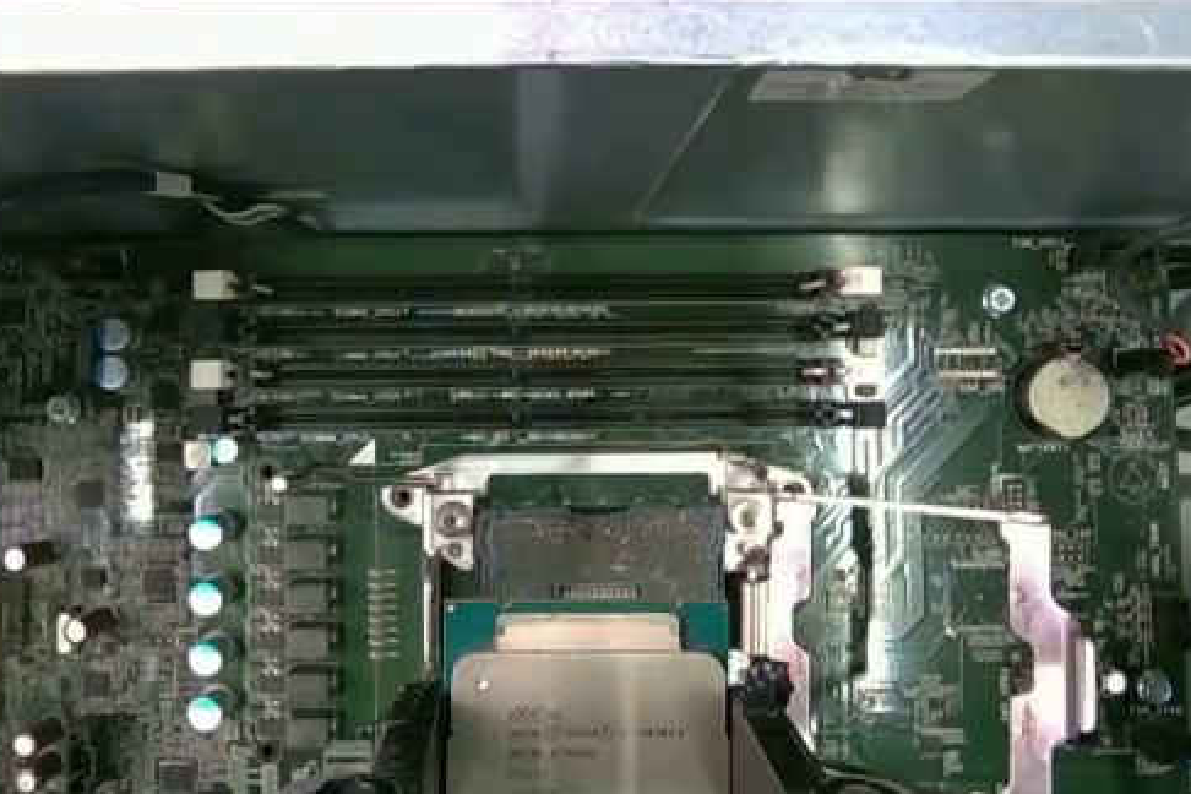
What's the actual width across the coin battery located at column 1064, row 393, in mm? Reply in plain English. The breadth of the coin battery located at column 1064, row 393 is about 23 millimetres.
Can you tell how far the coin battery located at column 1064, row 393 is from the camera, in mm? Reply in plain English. Looking through the camera, the coin battery located at column 1064, row 393 is about 233 millimetres away.
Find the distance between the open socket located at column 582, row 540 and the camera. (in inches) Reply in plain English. The open socket located at column 582, row 540 lies at roughly 9.2 inches from the camera.
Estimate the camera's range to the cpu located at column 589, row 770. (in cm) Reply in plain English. The estimated depth of the cpu located at column 589, row 770 from the camera is 14.9 centimetres.
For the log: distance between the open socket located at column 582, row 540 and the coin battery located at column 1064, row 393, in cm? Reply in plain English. The segment joining the open socket located at column 582, row 540 and the coin battery located at column 1064, row 393 has a length of 12.2 centimetres.
